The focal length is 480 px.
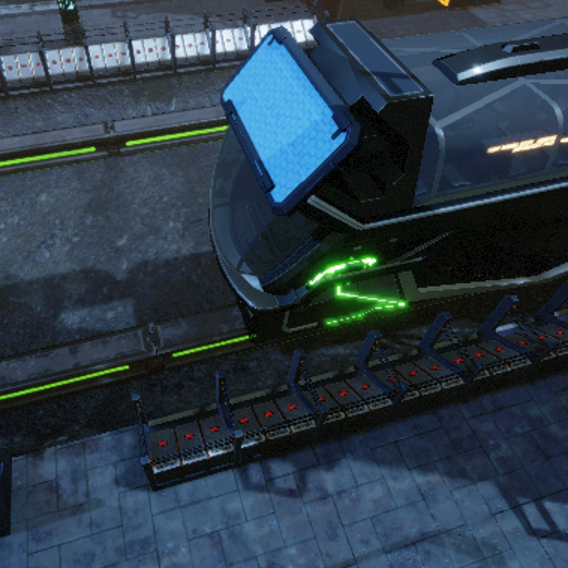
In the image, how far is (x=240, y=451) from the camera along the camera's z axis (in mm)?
6868

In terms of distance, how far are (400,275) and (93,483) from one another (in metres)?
5.72

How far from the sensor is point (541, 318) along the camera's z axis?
9.37m

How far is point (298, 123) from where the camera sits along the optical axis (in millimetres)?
5515

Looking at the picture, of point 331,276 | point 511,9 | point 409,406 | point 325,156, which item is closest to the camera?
point 325,156

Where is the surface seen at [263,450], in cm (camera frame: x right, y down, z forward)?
(-36, 235, 725)

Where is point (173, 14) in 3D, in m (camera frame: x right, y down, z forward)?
(-3.92, -9.56, 15.62)

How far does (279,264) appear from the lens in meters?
6.73

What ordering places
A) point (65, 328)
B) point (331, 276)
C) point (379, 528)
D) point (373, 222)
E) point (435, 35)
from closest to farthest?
point (373, 222) → point (331, 276) → point (379, 528) → point (65, 328) → point (435, 35)

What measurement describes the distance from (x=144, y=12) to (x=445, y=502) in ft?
54.5

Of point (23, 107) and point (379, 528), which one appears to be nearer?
point (379, 528)

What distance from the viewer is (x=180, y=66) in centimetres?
1346

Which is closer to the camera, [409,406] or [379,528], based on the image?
[379,528]

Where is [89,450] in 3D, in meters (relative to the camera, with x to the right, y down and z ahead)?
(-2.97, 2.47, 7.23)

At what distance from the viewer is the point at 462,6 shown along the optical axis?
686 inches

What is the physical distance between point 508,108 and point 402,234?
3.61 metres

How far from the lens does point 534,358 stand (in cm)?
808

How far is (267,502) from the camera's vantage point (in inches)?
283

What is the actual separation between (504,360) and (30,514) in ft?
23.3

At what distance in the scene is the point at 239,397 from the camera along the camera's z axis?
796 cm

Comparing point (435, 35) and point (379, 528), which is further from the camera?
point (435, 35)

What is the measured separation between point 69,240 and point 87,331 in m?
2.60

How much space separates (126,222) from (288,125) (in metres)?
6.90
